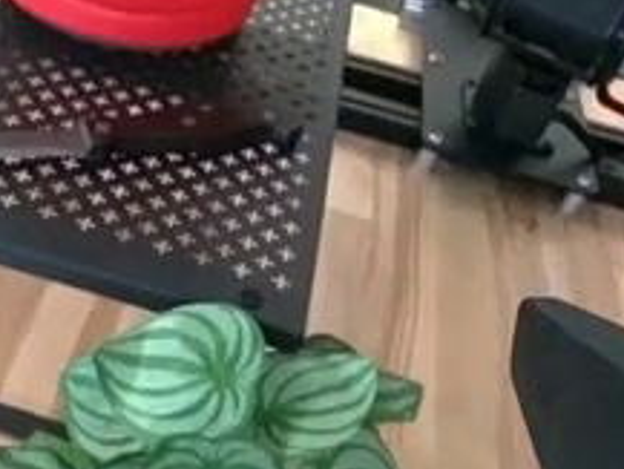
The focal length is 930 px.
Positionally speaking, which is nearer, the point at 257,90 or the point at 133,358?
the point at 133,358

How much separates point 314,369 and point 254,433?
4.2cm

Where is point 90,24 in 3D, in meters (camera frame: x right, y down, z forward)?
(-0.104, -0.098, 0.421)

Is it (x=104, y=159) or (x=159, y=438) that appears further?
(x=104, y=159)

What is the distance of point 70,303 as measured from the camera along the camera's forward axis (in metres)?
0.50

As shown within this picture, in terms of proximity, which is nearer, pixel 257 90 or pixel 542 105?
pixel 257 90

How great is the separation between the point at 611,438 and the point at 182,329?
24.9cm

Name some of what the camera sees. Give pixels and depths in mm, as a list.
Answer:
- black perforated stand (93, 142): 378 mm

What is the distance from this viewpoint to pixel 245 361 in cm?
32.3

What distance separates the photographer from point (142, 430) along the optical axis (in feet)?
1.03

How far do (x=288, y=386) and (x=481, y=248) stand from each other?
320 millimetres

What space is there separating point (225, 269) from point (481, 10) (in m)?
0.52

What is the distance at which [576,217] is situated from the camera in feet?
2.27

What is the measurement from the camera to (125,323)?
500 mm

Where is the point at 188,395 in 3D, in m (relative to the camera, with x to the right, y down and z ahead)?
(-0.043, 0.055, 0.318)

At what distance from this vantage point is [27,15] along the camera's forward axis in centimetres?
44.5

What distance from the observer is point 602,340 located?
3.83 inches

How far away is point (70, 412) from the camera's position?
349 mm
